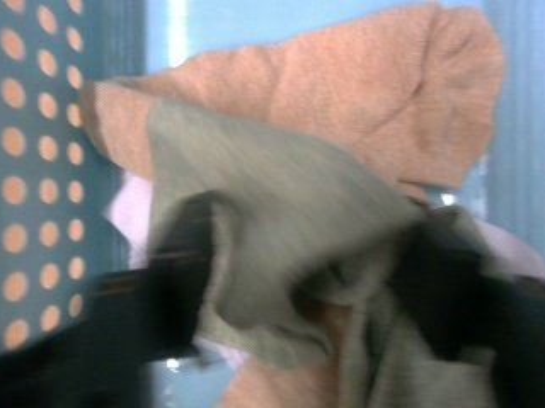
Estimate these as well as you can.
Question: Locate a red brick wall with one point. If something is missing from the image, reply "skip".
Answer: skip

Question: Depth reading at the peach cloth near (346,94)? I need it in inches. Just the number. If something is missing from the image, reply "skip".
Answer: 5.8

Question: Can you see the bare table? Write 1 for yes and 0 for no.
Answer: 0

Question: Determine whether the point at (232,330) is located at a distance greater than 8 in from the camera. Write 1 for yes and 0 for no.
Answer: 0

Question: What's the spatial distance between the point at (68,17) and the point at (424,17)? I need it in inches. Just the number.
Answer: 5.3

